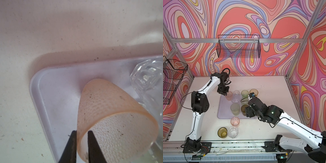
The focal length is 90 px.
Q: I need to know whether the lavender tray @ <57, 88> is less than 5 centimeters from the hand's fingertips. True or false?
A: False
